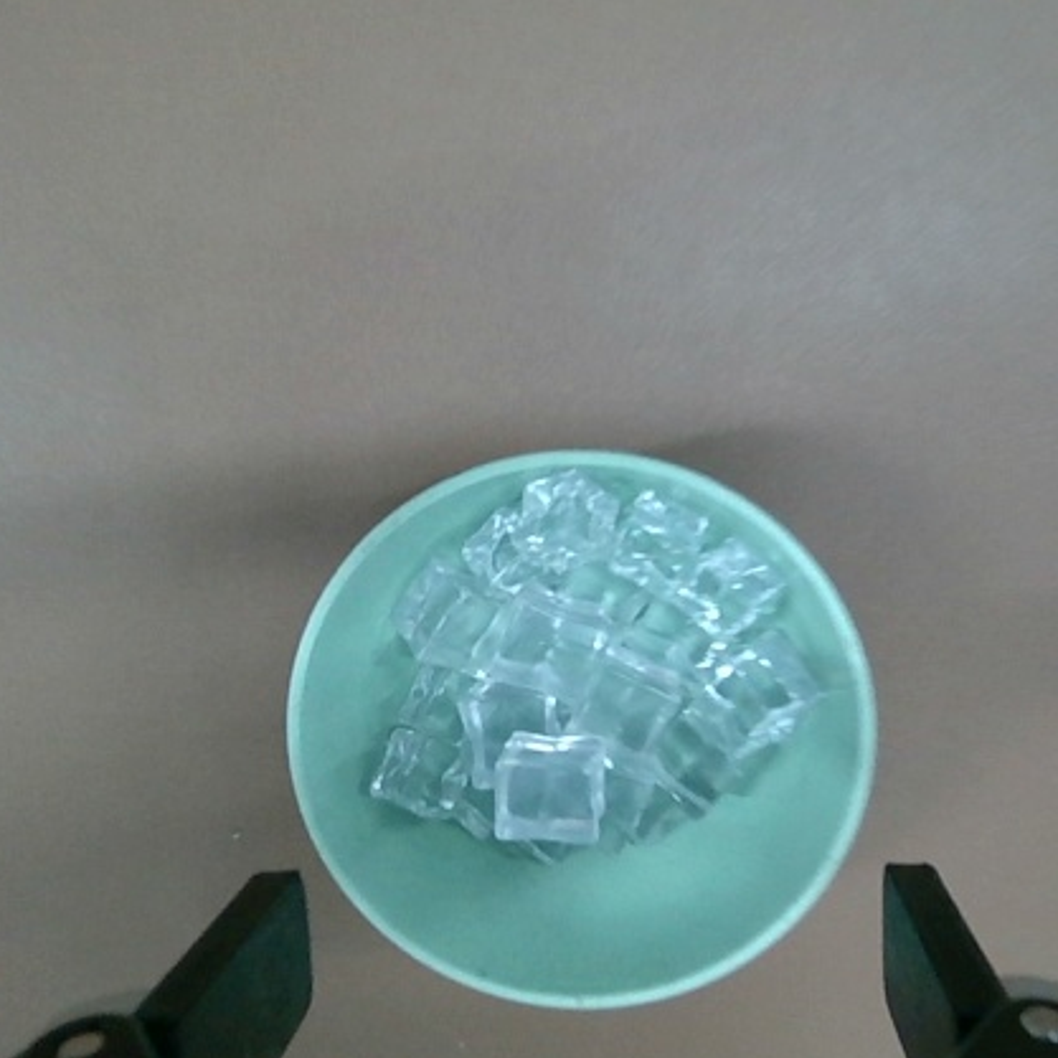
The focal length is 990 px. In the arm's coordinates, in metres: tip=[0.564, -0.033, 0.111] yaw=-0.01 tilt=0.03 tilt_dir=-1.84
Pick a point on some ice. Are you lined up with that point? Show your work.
Ice: pixel (549, 777)
Spot straight below the gripper: (617, 715)
Error right in the picture ≈ -0.018 m
Error up in the picture ≈ -0.016 m
Picture right, in the arm's axes = (cos(yaw), sin(yaw)) = (cos(-0.01), sin(-0.01)) = (1.000, -0.010)
Picture up, in the arm's axes = (-sin(yaw), cos(yaw)) = (0.010, 1.000)
Move = error right × picture right + error up × picture up = -0.018 × (1.000, -0.010) + (-0.016) × (0.010, 1.000) = (-0.018, -0.016) m
Target = tip + move = (0.564, -0.033) + (-0.018, -0.016) = (0.546, -0.049) m
Length of the move = √((-0.018)² + (-0.016)²) = 0.024 m
Lined up (within 0.02 m)? 0.024 ≥ 0.02, so no
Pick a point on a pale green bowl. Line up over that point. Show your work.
Pale green bowl: pixel (640, 924)
Spot straight below the gripper: (617, 715)
Error right in the picture ≈ 0.006 m
Error up in the picture ≈ -0.054 m
Picture right, in the arm's axes = (cos(yaw), sin(yaw)) = (cos(-0.01), sin(-0.01)) = (1.000, -0.010)
Picture up, in the arm's axes = (-sin(yaw), cos(yaw)) = (0.010, 1.000)
Move = error right × picture right + error up × picture up = 0.006 × (1.000, -0.010) + (-0.054) × (0.010, 1.000) = (0.005, -0.054) m
Target = tip + move = (0.564, -0.033) + (0.005, -0.054) = (0.569, -0.087) m
Length of the move = √(0.005² + (-0.054)²) = 0.054 m
Lined up to begin with (within 0.02 m)? 0.054 ≥ 0.02, so no
